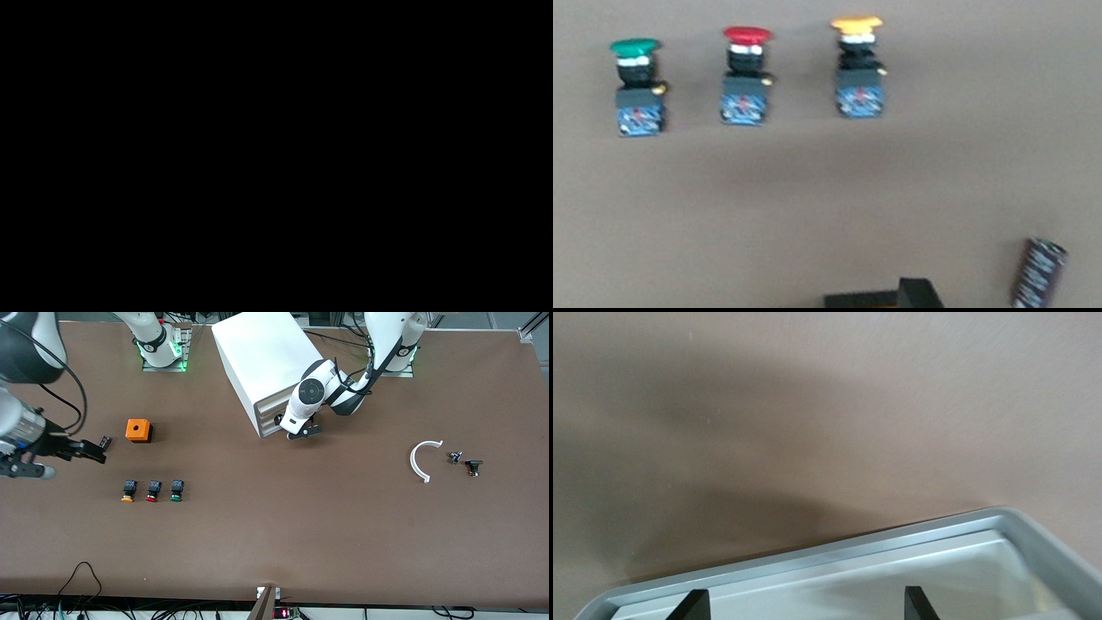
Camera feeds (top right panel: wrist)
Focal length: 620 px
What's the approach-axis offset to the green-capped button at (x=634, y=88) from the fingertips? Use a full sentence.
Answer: The approach-axis offset between the TCP and the green-capped button at (x=634, y=88) is 345mm.
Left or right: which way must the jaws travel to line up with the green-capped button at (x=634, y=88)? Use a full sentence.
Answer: To bring the tool in line with the green-capped button at (x=634, y=88), nudge it left.
